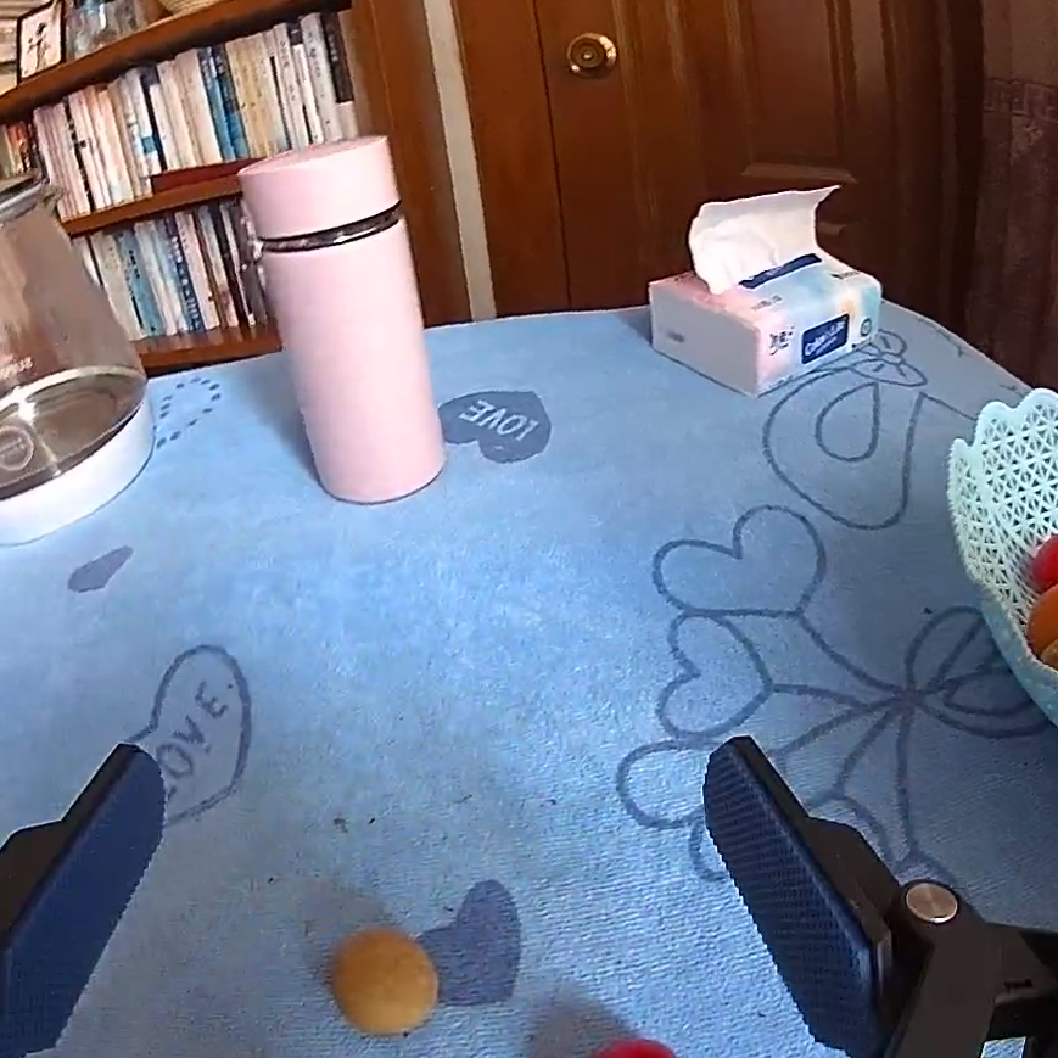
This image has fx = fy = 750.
Comparing the pink flask at x=322, y=208 and the small tan round fruit at x=382, y=973, the physically smaller object is the small tan round fruit.
the location of the pink flask at x=322, y=208 relative to the tissue box at x=755, y=335, in camera left/right, up/down, forward/back: 8.5 inches to the left, 0.8 inches up and 3.5 inches back
The vertical direction in the picture that takes the pink flask at x=322, y=208 to the basket at x=1025, y=490 is down.
For the small tan round fruit at x=382, y=973 to get to the basket at x=1025, y=490, it must be dragged across the image to the right.
